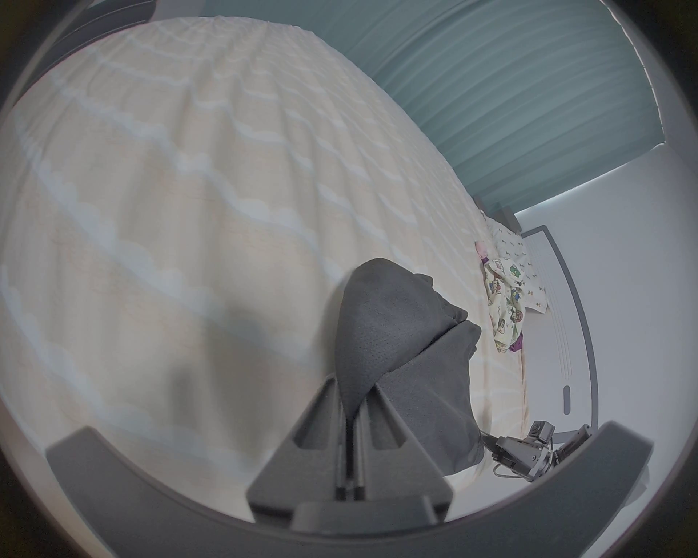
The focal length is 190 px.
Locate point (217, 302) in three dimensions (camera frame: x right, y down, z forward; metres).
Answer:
(-0.072, 0.013, 0.091)

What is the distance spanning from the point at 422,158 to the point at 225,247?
635mm

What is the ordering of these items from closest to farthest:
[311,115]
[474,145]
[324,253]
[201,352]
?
[201,352]
[324,253]
[311,115]
[474,145]

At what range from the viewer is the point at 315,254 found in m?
0.14

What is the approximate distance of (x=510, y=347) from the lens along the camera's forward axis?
0.59 m

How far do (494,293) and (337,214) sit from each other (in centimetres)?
57.0

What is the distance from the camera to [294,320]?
11.6 centimetres

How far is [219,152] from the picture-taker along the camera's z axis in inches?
4.28

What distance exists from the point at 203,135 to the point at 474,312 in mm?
525

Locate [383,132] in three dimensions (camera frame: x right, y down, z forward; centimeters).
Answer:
(7.7, -32.6, 35.0)

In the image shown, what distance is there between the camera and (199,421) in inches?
2.59

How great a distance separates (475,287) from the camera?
43.7 centimetres

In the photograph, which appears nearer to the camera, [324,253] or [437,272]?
[324,253]

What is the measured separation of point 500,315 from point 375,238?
52.9 centimetres

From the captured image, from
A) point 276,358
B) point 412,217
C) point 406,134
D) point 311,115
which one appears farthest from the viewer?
point 406,134

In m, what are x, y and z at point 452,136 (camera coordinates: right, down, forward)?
(0.761, -1.046, 1.064)

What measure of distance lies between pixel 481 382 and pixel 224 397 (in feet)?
1.48

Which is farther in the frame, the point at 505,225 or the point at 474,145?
the point at 505,225

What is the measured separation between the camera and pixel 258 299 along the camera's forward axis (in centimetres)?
10.6

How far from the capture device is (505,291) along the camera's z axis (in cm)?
50.1

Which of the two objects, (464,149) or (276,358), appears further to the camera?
(464,149)

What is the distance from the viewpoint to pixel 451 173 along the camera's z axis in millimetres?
841

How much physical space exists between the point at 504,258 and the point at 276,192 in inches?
27.58
